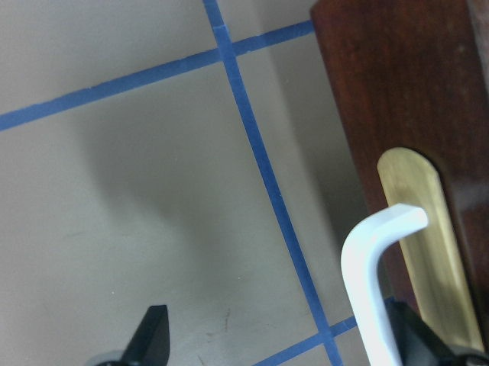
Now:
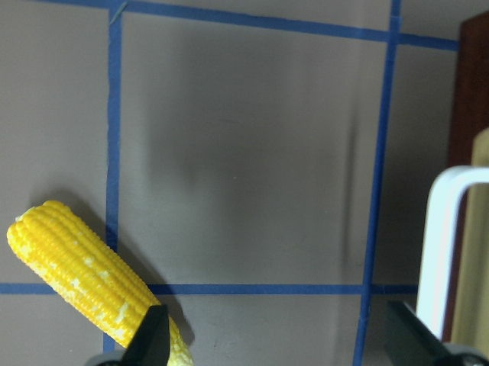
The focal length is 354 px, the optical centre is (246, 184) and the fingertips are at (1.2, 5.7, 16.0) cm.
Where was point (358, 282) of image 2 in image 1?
[315, 331]
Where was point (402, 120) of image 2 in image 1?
[280, 139]
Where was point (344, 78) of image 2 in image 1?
[190, 123]
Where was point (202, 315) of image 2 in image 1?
out of view
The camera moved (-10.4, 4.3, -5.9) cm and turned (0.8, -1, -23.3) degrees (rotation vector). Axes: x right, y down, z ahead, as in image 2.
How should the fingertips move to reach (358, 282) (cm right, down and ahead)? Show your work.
In image 1: (315, 331)
Lens distortion: small
Without the rotation = (315, 331) rotated by (-0.8, 1, 23.3) degrees = (256, 354)
Parallax in x = 256 − 358 = -102 px
Pixels from centre = 256 − 246 = 10 px
Depth = (focal length × move right − pixels from centre × move ahead) ÷ parallax = (354 × (-10.4) − 10 × (-5.9)) ÷ (-102) = (-3681.6 − (-59)) ÷ (-102) = -3622.6 ÷ (-102) = 35.5 cm
Right of the camera = (x − centre x) × depth ÷ focal length = (358 − 246) × 35.5 ÷ 354 = 11.2 cm
Down from the camera = (y − centre y) × depth ÷ focal length = (282 − 184) × 35.5 ÷ 354 = 9.8 cm
From the fingertips = (right, down, depth) − fingertips = (11.2, 9.8, 35.5) − (1.2, 5.7, 16.0) = (10.0, 4.1, 19.5) cm
If I closed now, would that point be between the fingertips? no
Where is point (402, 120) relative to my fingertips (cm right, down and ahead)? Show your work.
In image 1: (280, 139)
Lens distortion: small
Without the rotation = (280, 139) rotated by (-0.8, 1, 23.3) degrees = (300, 162)
Parallax in x = 300 − 402 = -102 px
Pixels from centre = 300 − 246 = 54 px
Depth = (focal length × move right − pixels from centre × move ahead) ÷ parallax = (354 × (-10.4) − 54 × (-5.9)) ÷ (-102) = (-3681.6 − (-318.6)) ÷ (-102) = -3363 ÷ (-102) = 33.0 cm
Right of the camera = (x − centre x) × depth ÷ focal length = (402 − 246) × 33.0 ÷ 354 = 14.5 cm
Down from the camera = (y − centre y) × depth ÷ focal length = (120 − 184) × 33.0 ÷ 354 = -6.0 cm
From the fingertips = (right, down, depth) − fingertips = (14.5, -6.0, 33.0) − (1.2, 5.7, 16.0) = (13.3, -11.7, 17.0) cm
If I closed now, would that point be between the fingertips? no
